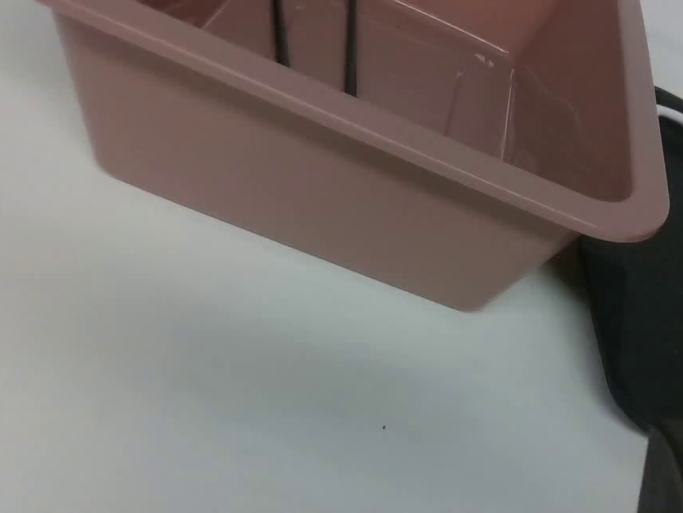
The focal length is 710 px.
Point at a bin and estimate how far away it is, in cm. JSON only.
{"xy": [433, 179], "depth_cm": 22.9}
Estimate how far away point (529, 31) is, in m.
0.461
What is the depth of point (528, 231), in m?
0.241
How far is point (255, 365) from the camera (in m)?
0.247
